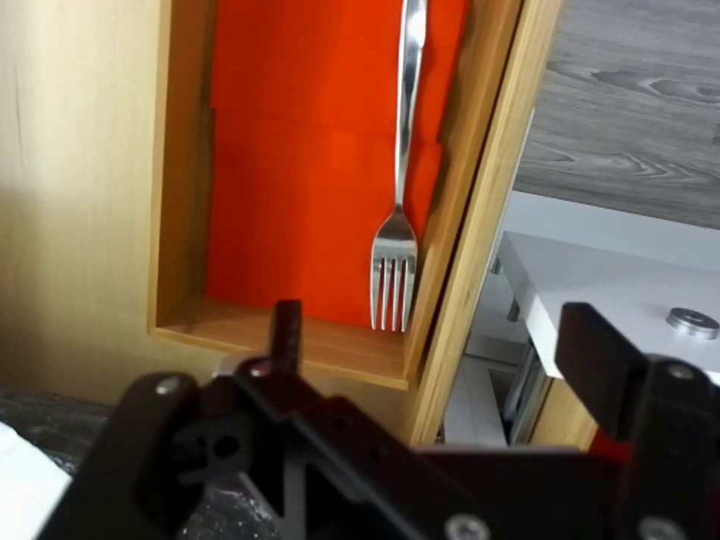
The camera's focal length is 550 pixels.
Which is farther away in this picture, pixel (711, 342) or pixel (57, 64)?
Pixel (57, 64).

In three-dimensional space, how far apart are pixel (120, 165) and pixel (711, 342)? Use centimeters.
34.2 cm

camera to pixel (391, 248) distance pls
Use centimeters.
It's about 33.1 cm away.

Is the separation between pixel (425, 120) and the camera under 53 cm?
Yes.

Now find how far pixel (391, 248) is from pixel (356, 348). Use centimeters.
It's about 6.3 cm.

